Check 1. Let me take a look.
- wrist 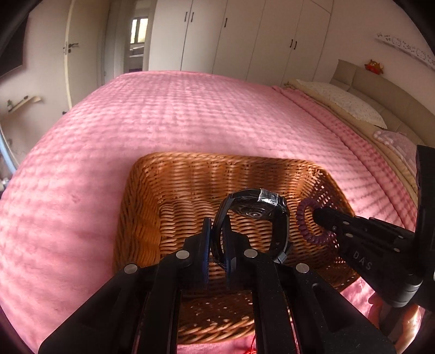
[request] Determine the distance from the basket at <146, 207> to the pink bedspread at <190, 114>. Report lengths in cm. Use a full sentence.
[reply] Measured in 3D, the distance from the basket at <146, 207> to the pink bedspread at <190, 114> is 32.6 centimetres.
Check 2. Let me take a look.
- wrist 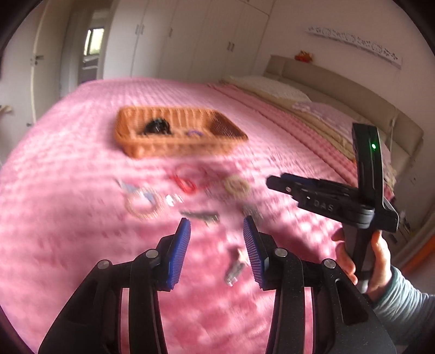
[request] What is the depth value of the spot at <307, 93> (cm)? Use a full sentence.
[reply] The spot at <307, 93> lies at roughly 129.6 centimetres from the camera.
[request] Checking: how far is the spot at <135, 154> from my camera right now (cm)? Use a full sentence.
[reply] The z-distance from the camera to the spot at <135, 154> is 28.6 centimetres.
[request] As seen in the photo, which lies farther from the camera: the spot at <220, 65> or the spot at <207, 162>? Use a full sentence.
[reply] Between the spot at <220, 65> and the spot at <207, 162>, the object deeper in the scene is the spot at <220, 65>.
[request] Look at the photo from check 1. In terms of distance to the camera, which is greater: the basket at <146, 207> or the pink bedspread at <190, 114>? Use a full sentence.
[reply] For the basket at <146, 207> versus the pink bedspread at <190, 114>, the deeper object is the pink bedspread.
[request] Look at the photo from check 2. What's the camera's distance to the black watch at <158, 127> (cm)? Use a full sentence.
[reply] Along the camera's viewing axis, the black watch at <158, 127> is 32.7 centimetres out.
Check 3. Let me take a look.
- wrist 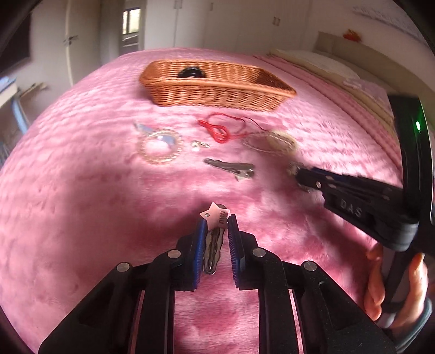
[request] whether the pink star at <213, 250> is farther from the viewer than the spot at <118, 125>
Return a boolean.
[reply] false
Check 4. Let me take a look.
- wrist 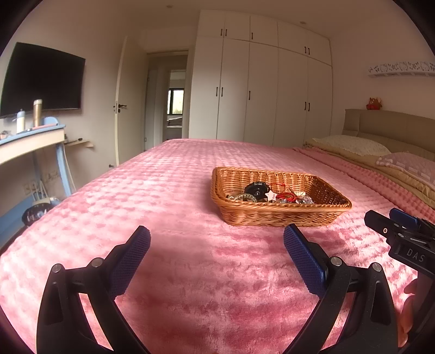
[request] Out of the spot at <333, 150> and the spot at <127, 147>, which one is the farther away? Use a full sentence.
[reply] Of the spot at <333, 150> and the spot at <127, 147>, the camera is farther from the spot at <127, 147>.
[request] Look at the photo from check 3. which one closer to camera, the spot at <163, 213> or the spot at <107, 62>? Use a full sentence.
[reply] Between the spot at <163, 213> and the spot at <107, 62>, the one closer to the camera is the spot at <163, 213>.
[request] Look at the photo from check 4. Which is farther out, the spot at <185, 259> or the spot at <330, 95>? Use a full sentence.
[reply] Depth comparison of the spot at <185, 259> and the spot at <330, 95>: the farther is the spot at <330, 95>.
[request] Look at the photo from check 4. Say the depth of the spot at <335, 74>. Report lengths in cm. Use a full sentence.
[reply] The camera is separated from the spot at <335, 74> by 169.4 centimetres.
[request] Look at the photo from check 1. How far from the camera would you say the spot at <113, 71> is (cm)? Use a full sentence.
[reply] The spot at <113, 71> appears at a camera distance of 240.2 centimetres.
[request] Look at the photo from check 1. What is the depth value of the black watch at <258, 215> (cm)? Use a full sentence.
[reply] The camera sees the black watch at <258, 215> at a depth of 13.5 centimetres.
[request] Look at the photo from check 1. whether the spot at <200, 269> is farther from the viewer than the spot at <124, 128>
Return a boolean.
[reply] false
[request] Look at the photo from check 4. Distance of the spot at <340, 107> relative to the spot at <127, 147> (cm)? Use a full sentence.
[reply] The estimated distance from the spot at <340, 107> to the spot at <127, 147> is 319.6 centimetres.
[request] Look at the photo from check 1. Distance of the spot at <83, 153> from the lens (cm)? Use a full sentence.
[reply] The camera is separated from the spot at <83, 153> by 24.3 centimetres.
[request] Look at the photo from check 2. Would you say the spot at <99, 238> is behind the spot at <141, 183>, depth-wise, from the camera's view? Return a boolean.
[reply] false
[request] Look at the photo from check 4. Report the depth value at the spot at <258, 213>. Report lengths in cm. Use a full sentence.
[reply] From the lens, the spot at <258, 213> is about 25.9 centimetres away.
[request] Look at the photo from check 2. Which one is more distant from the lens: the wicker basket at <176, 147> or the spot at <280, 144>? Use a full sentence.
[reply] Of the wicker basket at <176, 147> and the spot at <280, 144>, the one sitting further away is the spot at <280, 144>.
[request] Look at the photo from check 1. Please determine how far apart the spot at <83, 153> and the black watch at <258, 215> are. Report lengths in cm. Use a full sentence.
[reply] From the spot at <83, 153> to the black watch at <258, 215> it is 32.1 centimetres.
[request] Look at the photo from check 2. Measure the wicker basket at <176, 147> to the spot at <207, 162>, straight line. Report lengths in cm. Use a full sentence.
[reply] The 3D distance between the wicker basket at <176, 147> and the spot at <207, 162> comes to 7.7 centimetres.
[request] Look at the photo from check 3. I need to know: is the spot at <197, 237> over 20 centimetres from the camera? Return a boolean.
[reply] false
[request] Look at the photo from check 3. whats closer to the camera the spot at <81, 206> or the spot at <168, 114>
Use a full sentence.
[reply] The spot at <81, 206> and the spot at <168, 114> differ in depth, and the closer of them is the spot at <81, 206>.
